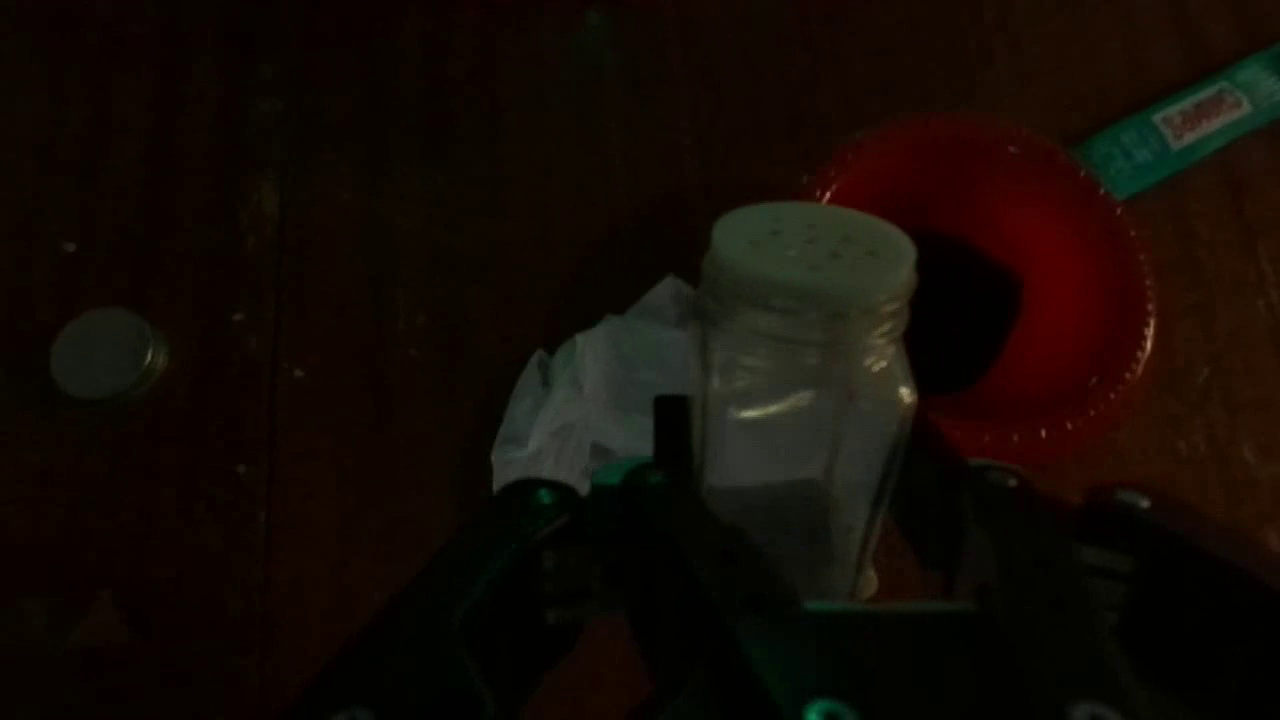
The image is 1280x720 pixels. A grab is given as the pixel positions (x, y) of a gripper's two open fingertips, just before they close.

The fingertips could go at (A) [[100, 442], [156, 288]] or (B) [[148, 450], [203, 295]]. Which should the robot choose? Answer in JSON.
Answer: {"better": "A", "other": "slips"}

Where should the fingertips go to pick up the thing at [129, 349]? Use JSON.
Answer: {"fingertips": [[75, 429], [153, 296]]}

